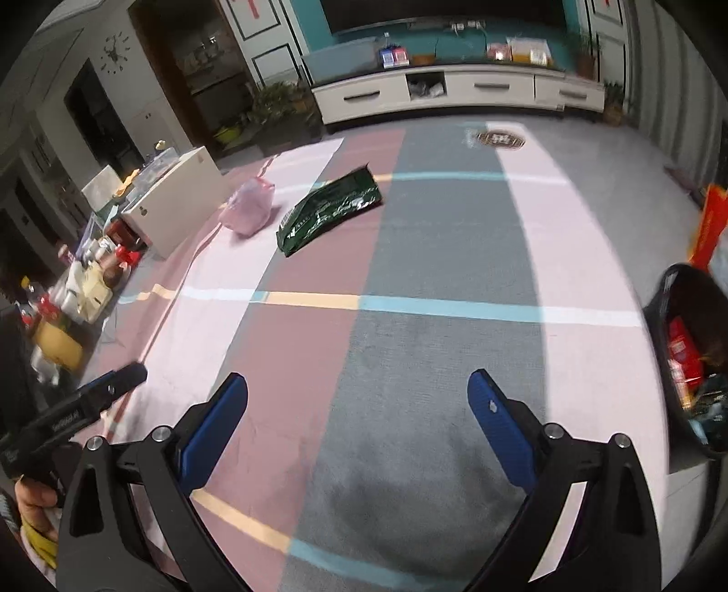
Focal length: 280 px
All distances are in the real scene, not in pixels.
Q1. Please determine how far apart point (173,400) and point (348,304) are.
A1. Just about 21.1 centimetres.

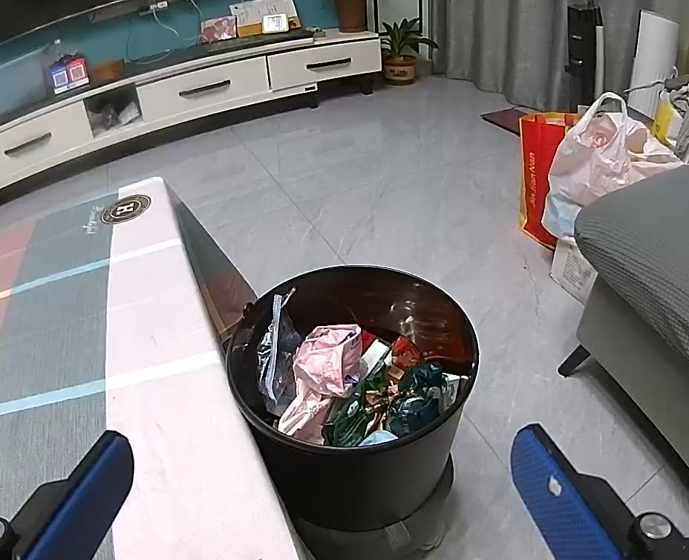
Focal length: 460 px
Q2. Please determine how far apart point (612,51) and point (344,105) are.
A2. Just about 132.1 centimetres.

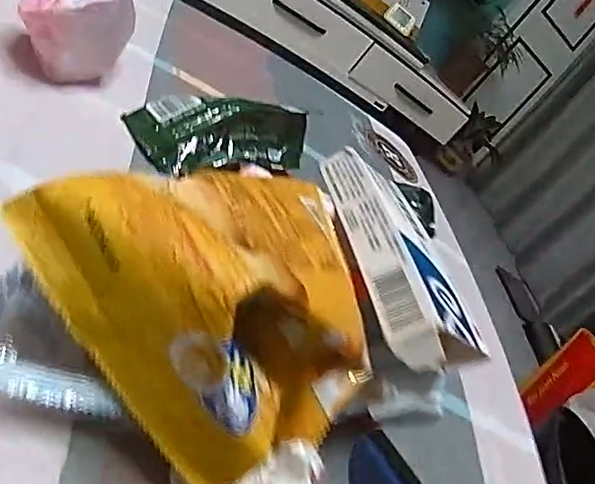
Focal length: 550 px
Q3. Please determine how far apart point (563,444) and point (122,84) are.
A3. Just about 57.1 centimetres.

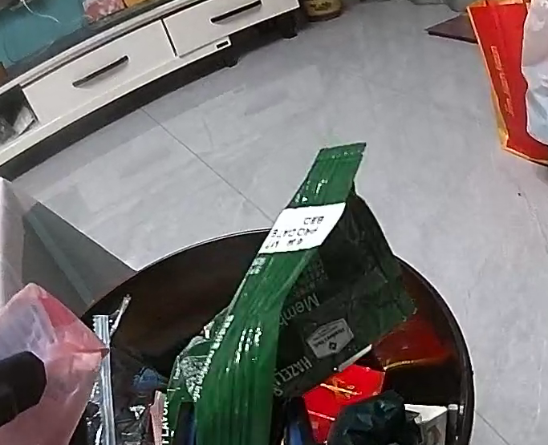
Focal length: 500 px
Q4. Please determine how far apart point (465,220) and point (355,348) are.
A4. Just about 85.1 centimetres.

